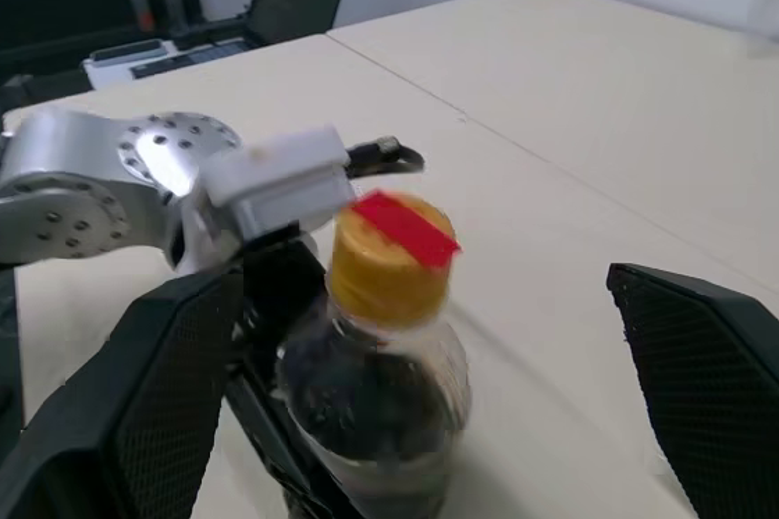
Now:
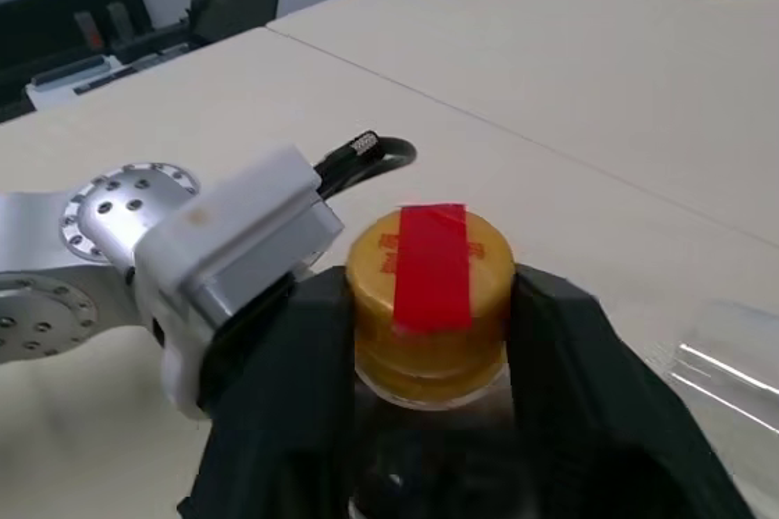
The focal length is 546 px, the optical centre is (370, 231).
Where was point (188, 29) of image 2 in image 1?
[245, 25]
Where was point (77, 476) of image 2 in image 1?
hidden
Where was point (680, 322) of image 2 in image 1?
hidden
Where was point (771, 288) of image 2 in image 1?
out of view
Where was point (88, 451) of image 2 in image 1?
hidden
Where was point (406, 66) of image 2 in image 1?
[461, 90]
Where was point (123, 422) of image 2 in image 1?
hidden
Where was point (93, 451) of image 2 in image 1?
hidden
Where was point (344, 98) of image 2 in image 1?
[399, 114]
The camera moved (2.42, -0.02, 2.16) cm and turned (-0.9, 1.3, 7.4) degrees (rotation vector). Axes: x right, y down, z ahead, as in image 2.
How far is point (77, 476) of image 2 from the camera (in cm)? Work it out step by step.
In image 1: hidden, so can't triangulate
Depth by eye ≈ 24.6 cm
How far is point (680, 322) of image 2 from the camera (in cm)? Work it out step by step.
In image 1: hidden, so can't triangulate
Depth by eye ≈ 25.9 cm
